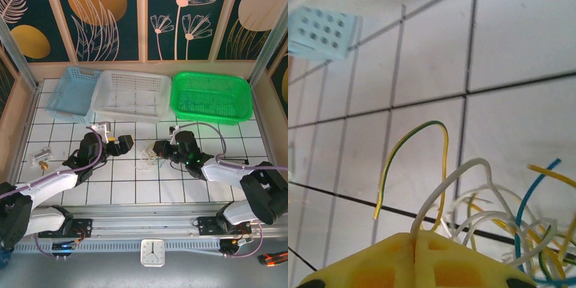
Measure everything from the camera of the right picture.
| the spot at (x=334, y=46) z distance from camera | 39cm |
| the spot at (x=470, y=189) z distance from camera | 21cm |
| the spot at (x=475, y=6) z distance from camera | 24cm |
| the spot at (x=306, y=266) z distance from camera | 39cm |
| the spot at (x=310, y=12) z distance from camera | 35cm |
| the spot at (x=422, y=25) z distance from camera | 29cm |
